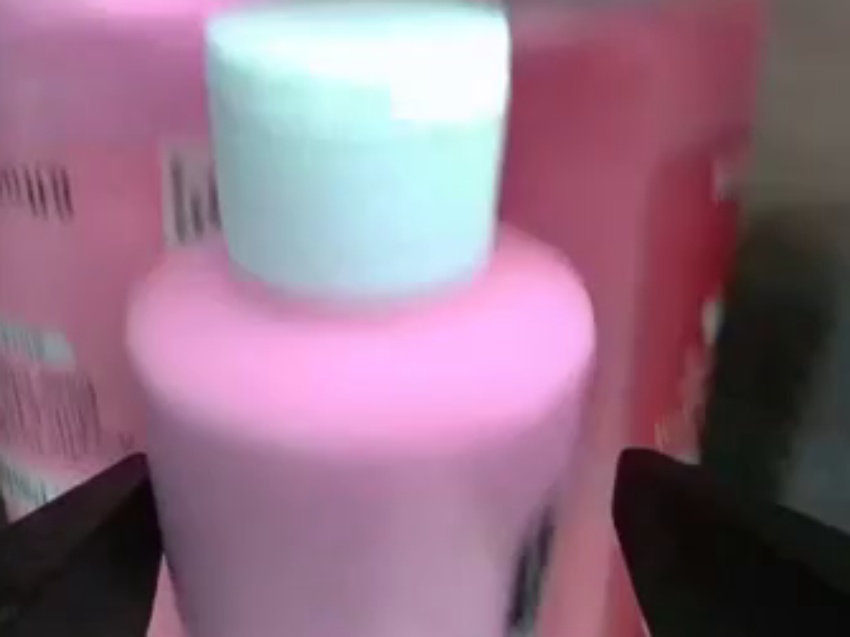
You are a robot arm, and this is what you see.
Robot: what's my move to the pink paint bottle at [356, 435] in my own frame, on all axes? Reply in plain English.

Approximately 0.7 cm to the left, 2.4 cm up and 3.4 cm back.

